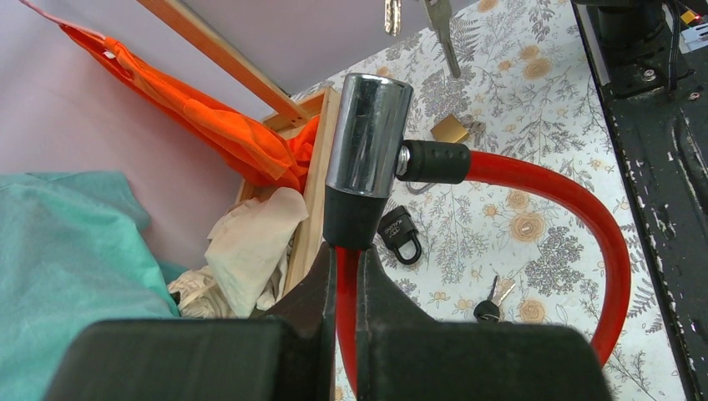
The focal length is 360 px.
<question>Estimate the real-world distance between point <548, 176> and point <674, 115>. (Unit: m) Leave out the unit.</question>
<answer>0.381</answer>
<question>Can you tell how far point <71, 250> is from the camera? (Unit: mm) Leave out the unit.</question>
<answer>503</answer>
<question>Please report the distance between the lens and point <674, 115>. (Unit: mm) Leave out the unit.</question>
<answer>403</answer>
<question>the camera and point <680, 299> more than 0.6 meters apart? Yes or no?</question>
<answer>No</answer>
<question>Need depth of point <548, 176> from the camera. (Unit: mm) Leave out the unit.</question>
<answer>158</answer>
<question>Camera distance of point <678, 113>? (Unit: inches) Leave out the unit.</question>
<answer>15.8</answer>
